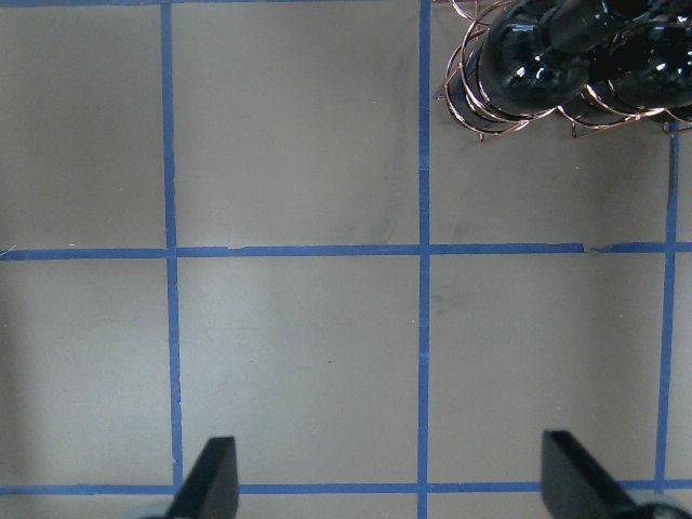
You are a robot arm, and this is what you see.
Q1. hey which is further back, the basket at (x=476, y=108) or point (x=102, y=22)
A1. Point (x=102, y=22)

